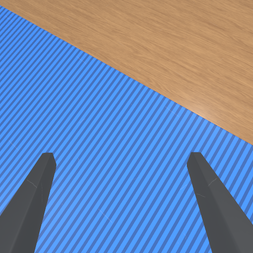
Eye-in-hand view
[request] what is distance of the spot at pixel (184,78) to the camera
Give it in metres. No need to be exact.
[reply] 1.06 metres or so.
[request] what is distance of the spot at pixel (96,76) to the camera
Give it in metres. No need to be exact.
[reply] 0.37 metres or so.
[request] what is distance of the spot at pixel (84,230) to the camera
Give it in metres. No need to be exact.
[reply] 0.29 metres or so.
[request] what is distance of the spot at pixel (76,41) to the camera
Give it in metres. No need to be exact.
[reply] 1.18 metres or so.
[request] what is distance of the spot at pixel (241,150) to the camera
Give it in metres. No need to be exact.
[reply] 0.31 metres or so.
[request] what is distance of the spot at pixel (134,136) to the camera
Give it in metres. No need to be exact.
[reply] 0.33 metres or so.
